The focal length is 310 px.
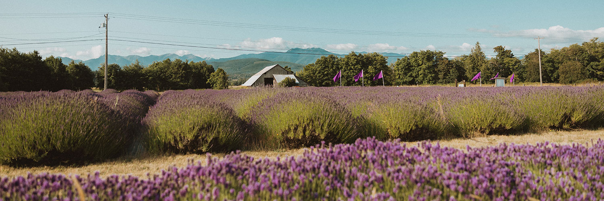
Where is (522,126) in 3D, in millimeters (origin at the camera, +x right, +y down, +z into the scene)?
(4191, 486, 5852)

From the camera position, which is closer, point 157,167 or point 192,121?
point 157,167

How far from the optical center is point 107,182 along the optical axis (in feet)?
5.18

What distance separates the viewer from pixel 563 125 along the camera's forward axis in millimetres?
5980

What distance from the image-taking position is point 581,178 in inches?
75.4

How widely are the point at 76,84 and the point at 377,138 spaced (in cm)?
4679

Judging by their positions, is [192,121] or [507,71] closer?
[192,121]

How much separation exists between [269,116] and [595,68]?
218ft

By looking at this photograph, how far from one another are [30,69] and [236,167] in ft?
138

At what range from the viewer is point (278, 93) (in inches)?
260

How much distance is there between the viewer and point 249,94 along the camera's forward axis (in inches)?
324

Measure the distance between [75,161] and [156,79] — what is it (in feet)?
180

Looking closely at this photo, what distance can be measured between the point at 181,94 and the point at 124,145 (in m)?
6.38

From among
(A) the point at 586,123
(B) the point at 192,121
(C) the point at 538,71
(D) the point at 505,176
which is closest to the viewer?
(D) the point at 505,176

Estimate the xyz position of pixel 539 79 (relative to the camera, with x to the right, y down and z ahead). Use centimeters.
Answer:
(3875, -339, 5025)

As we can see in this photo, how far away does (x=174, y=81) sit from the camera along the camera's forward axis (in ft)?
186

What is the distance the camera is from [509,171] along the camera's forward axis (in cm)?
193

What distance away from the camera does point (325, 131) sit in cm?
436

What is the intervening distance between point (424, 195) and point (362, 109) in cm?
430

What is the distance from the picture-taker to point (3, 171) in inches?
132

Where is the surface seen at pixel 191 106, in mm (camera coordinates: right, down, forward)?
(-1638, 87, 4562)

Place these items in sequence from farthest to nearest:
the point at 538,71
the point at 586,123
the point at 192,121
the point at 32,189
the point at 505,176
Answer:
the point at 538,71, the point at 586,123, the point at 192,121, the point at 505,176, the point at 32,189

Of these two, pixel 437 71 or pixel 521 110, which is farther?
pixel 437 71
